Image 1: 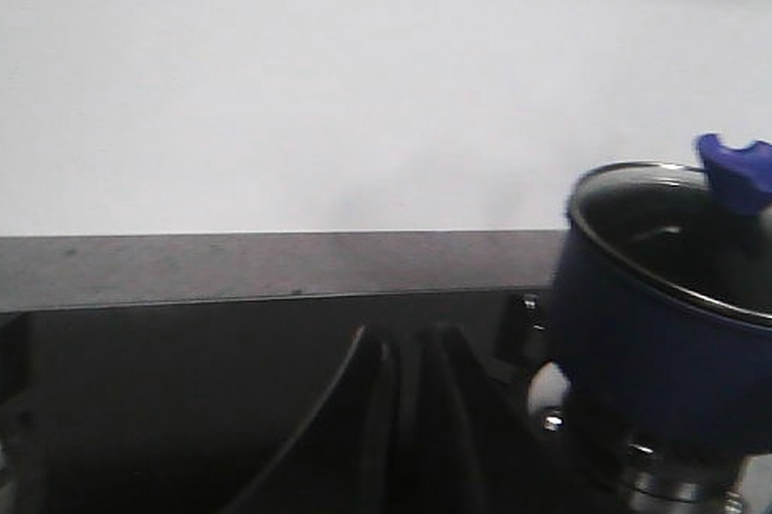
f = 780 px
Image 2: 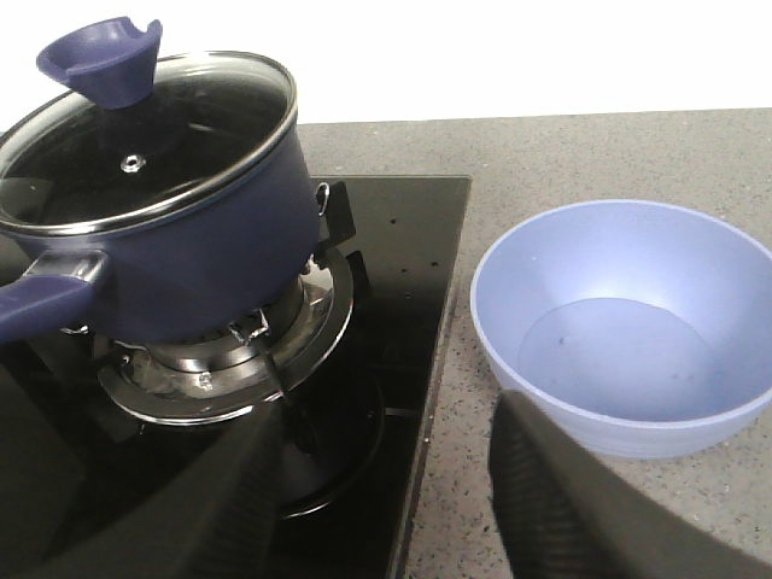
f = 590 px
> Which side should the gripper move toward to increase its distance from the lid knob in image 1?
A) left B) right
A)
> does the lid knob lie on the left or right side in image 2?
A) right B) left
B)
